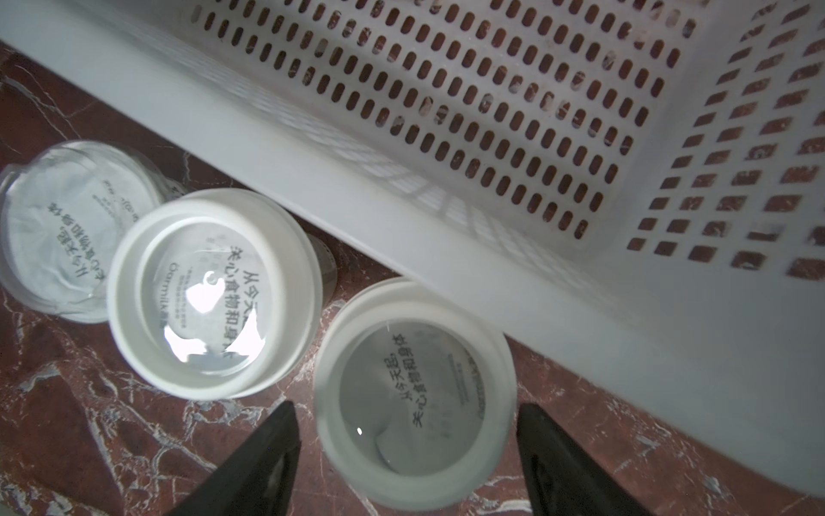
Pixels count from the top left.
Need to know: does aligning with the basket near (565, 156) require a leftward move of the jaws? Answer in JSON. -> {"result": false}
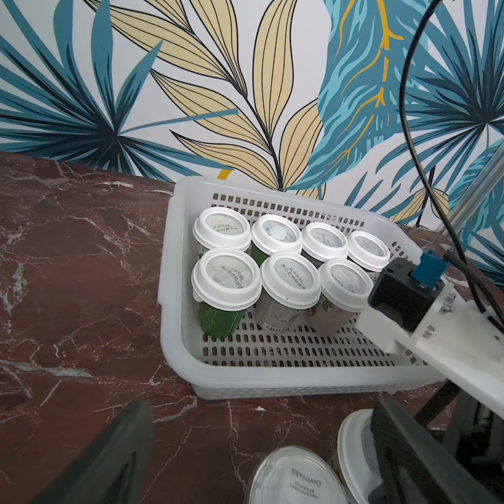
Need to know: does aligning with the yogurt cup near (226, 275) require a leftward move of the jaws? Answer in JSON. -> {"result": true}
